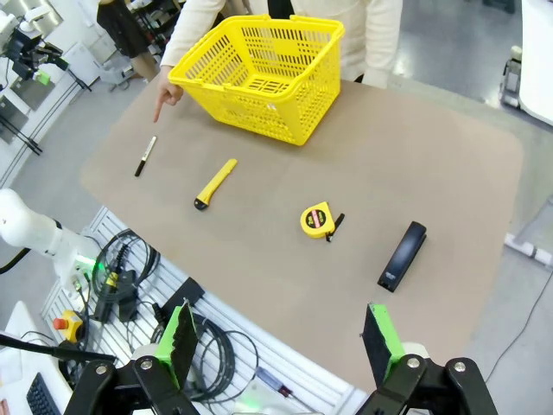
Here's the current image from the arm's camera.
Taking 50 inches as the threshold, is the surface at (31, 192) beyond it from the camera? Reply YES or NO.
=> YES
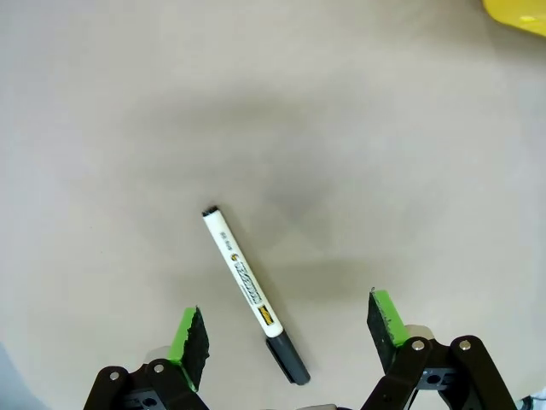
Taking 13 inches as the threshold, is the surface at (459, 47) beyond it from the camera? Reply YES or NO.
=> NO
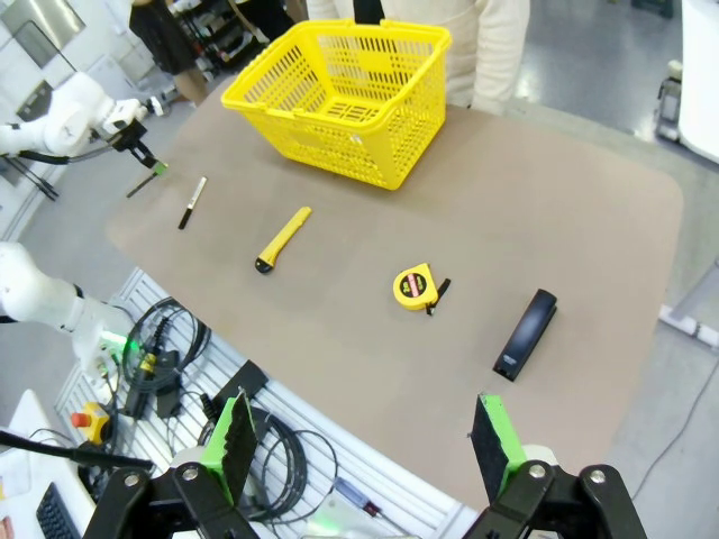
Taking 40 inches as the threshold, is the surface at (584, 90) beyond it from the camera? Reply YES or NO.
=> YES
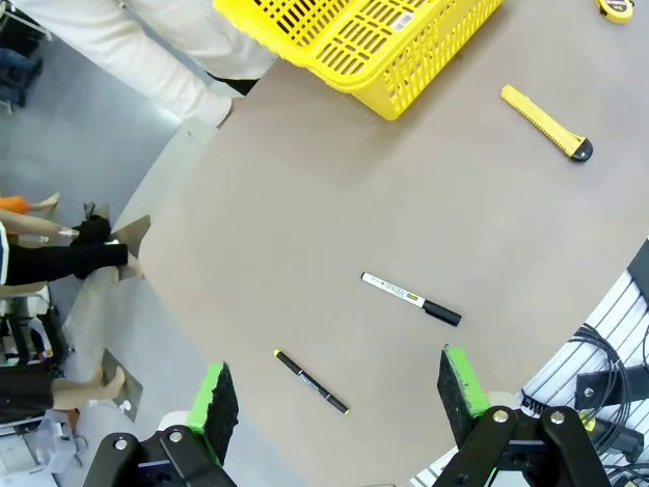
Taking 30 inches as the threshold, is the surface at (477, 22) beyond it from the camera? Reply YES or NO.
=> NO
